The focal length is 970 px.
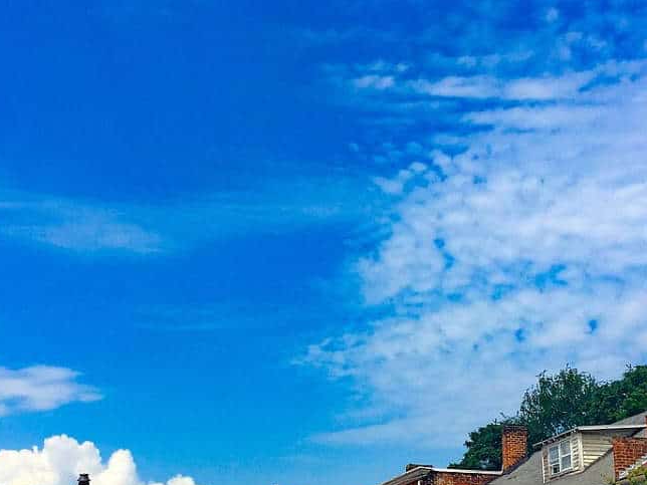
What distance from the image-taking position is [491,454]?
7821cm

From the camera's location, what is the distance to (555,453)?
33.1 metres

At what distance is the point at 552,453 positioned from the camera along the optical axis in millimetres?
33251

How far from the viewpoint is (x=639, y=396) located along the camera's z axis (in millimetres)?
69519

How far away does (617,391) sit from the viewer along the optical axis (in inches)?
2960

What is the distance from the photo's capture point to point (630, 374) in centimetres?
7526

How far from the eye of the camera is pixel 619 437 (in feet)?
91.2
